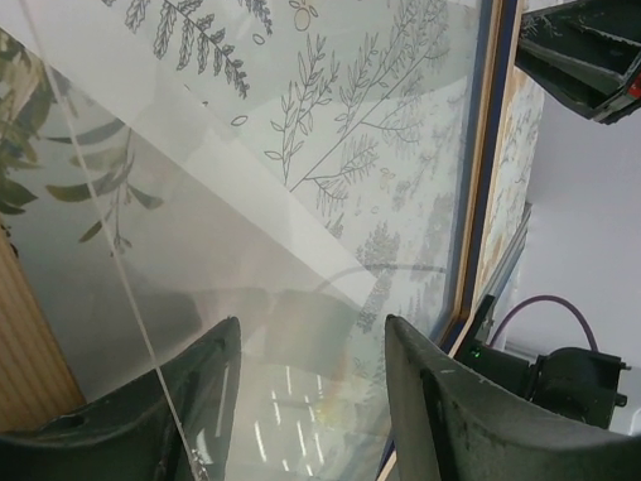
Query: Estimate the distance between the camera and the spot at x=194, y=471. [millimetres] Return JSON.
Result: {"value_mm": 92}
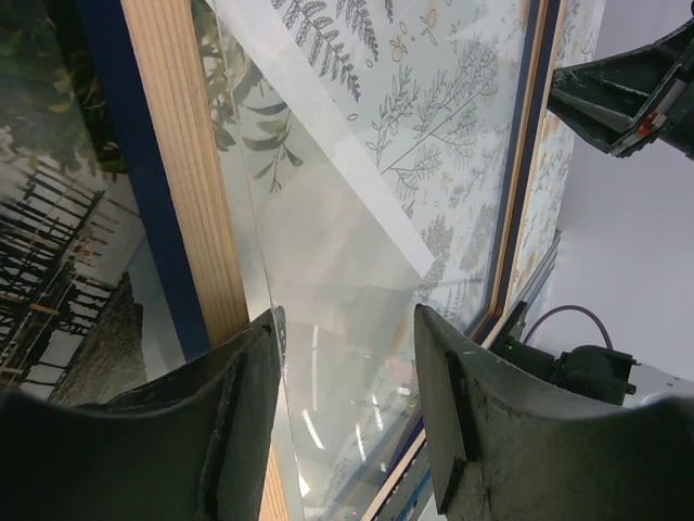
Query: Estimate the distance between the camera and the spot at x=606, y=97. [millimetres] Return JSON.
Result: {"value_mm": 332}
